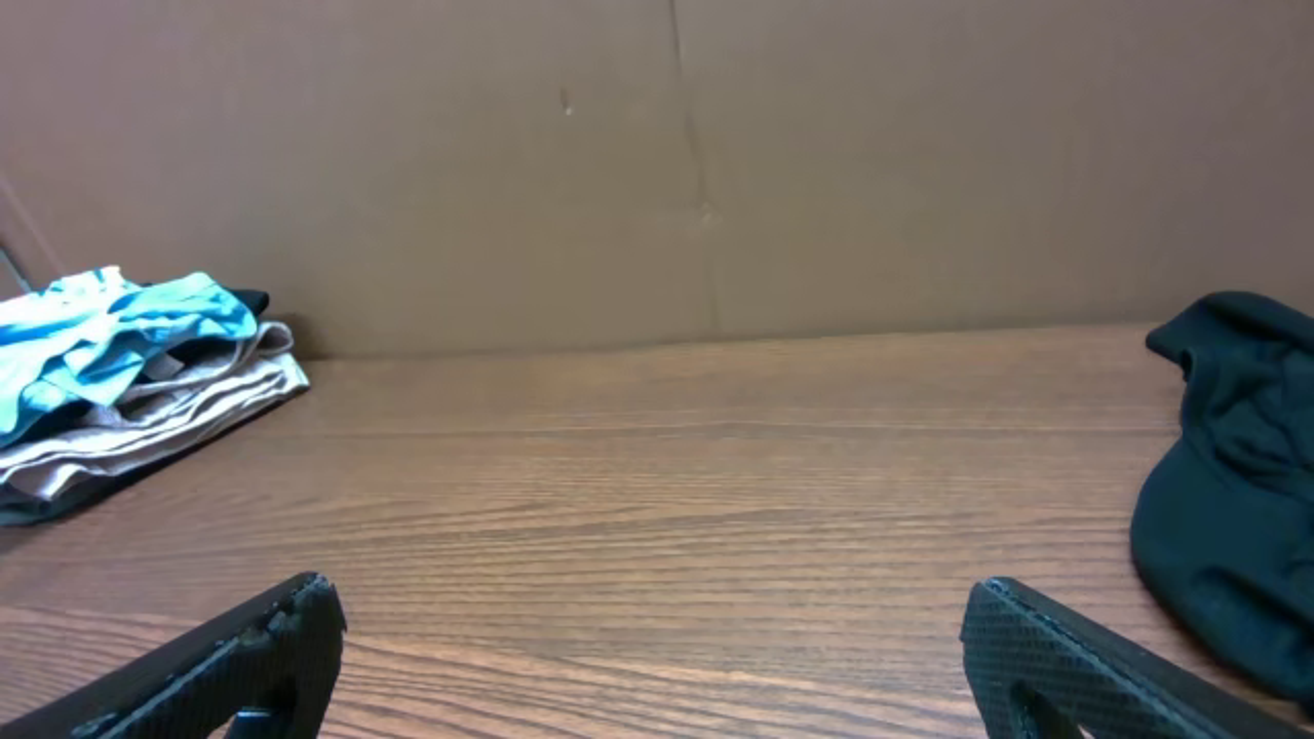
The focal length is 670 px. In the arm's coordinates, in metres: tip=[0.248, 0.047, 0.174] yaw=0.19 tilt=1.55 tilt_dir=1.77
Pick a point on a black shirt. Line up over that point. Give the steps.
Black shirt: pixel (1237, 538)
Where the gripper would land: below the picture
Error right in the picture ≈ 0.246 m
Error up in the picture ≈ 0.173 m
Picture right, in the arm's axes = (cos(yaw), sin(yaw)) = (cos(0.19), sin(0.19)) = (0.982, 0.189)
Picture up, in the arm's axes = (-sin(yaw), cos(yaw)) = (-0.189, 0.982)
Move = error right * picture right + error up * picture up = 0.246 * (0.982, 0.189) + 0.173 * (-0.189, 0.982) = (0.209, 0.216) m
Goal = tip + move = (0.248, 0.047) + (0.209, 0.216) = (0.457, 0.263) m
Distance to move = sqrt(0.209^2 + 0.216^2) = 0.301 m
Lined up before the move (within 0.02 m)? 0.301 >= 0.02, so no
